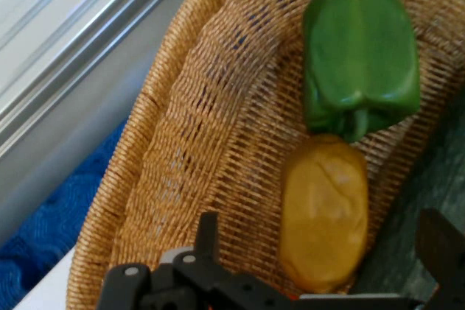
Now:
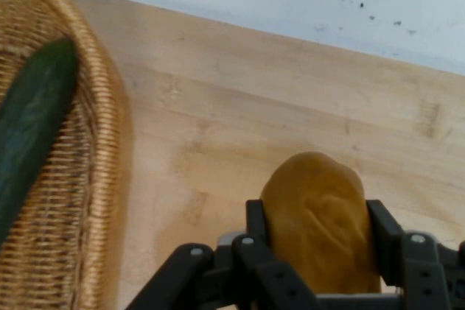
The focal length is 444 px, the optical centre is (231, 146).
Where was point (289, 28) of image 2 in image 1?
out of view
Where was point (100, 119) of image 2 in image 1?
out of view
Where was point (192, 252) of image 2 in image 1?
on the gripper
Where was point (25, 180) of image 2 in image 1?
out of view
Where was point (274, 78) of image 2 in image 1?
out of view
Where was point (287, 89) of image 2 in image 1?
out of view
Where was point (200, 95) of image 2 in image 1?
out of view
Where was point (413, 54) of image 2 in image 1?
out of view
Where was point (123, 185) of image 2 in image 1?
out of view
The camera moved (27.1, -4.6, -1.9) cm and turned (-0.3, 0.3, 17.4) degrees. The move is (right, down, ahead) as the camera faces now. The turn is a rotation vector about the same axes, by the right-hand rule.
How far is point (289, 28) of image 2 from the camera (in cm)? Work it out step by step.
Match in image 1: out of view, so can't triangulate
Depth by eye ~ 32.3 cm
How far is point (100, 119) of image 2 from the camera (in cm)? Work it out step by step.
Match in image 1: out of view, so can't triangulate
Depth by eye ~ 24.7 cm
